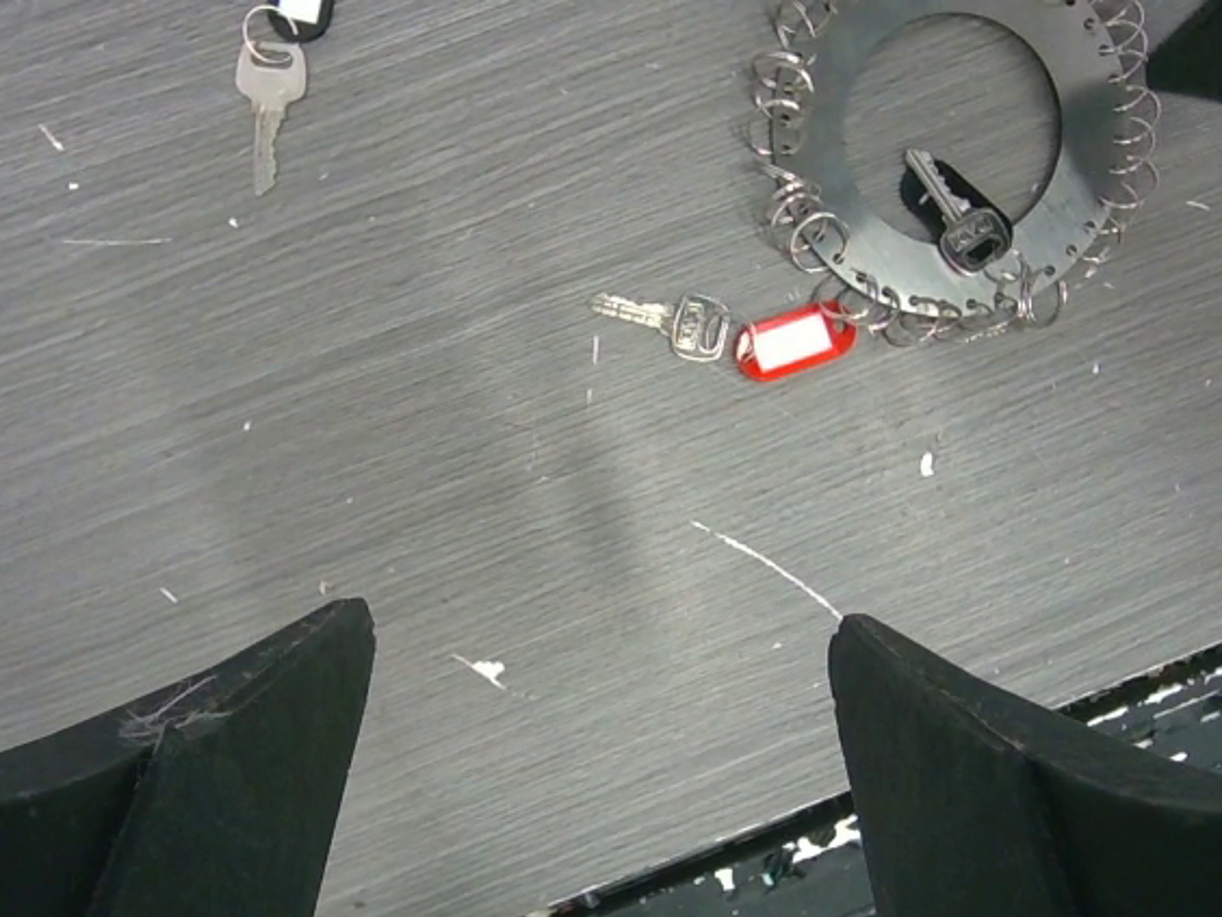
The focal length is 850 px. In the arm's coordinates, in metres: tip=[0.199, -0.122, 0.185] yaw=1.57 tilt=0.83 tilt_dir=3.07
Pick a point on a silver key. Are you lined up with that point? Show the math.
Silver key: at (271, 87)
Going straight down, the gripper lands at: (567, 541)
Error right in the image ~ -0.108 m
Error up in the image ~ 0.162 m
Image right, in the arm's axes = (cos(yaw), sin(yaw)) = (cos(1.57), sin(1.57)) = (0.001, 1.000)
Image up, in the arm's axes = (-sin(yaw), cos(yaw)) = (-1.000, 0.001)
Move = error right * image right + error up * image up = -0.108 * (0.001, 1.000) + 0.162 * (-1.000, 0.001) = (-0.162, -0.108) m
Target = tip + move = (0.199, -0.122) + (-0.162, -0.108) = (0.037, -0.230) m
Length of the move = sqrt((-0.162)**2 + (-0.108)**2) = 0.195 m
Lined up (within 0.02 m)? 0.195 >= 0.02, so no
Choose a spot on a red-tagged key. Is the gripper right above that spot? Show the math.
Red-tagged key: at (787, 345)
Going straight down, the gripper lands at: (567, 541)
Error right in the image ~ 0.082 m
Error up in the image ~ 0.076 m
Image right, in the arm's axes = (cos(yaw), sin(yaw)) = (cos(1.57), sin(1.57)) = (0.001, 1.000)
Image up, in the arm's axes = (-sin(yaw), cos(yaw)) = (-1.000, 0.001)
Move = error right * image right + error up * image up = 0.082 * (0.001, 1.000) + 0.076 * (-1.000, 0.001) = (-0.076, 0.082) m
Target = tip + move = (0.199, -0.122) + (-0.076, 0.082) = (0.123, -0.040) m
Length of the move = sqrt((-0.076)**2 + 0.082**2) = 0.112 m
Lined up (within 0.02 m)? 0.112 >= 0.02, so no
